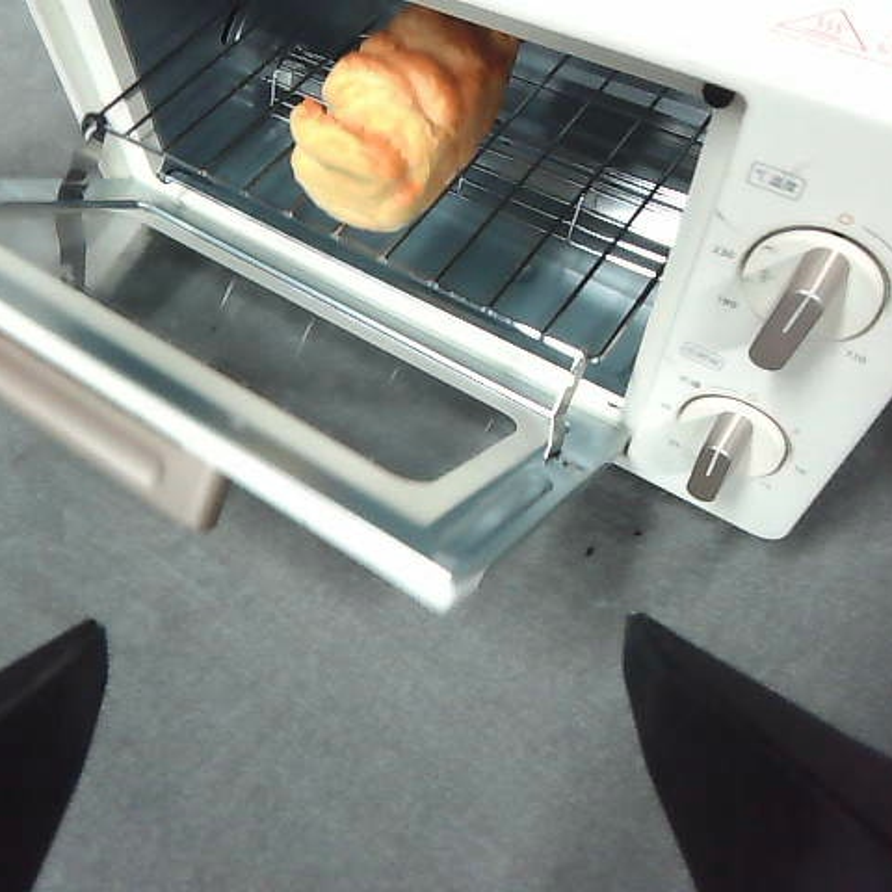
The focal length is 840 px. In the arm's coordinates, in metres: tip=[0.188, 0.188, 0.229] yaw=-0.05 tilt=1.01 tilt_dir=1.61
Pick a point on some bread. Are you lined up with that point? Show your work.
Bread: at (396, 112)
Spot straight below the gripper: (446, 886)
Offset right in the image ≈ 0.001 m
Offset up in the image ≈ 0.234 m
Image right, in the arm's axes = (cos(yaw), sin(yaw)) = (cos(-0.05), sin(-0.05)) = (0.999, -0.050)
Image up, in the arm's axes = (-sin(yaw), cos(yaw)) = (0.050, 0.999)
Move = offset right × image right + offset up × image up = 0.001 × (0.999, -0.050) + 0.234 × (0.050, 0.999) = (0.013, 0.234) m
Goal = tip + move = (0.188, 0.188) + (0.013, 0.234) = (0.201, 0.422) m
Length of the move = √(0.013² + 0.234²) = 0.234 m
Lined up (within 0.02 m)? 0.234 ≥ 0.02, so no
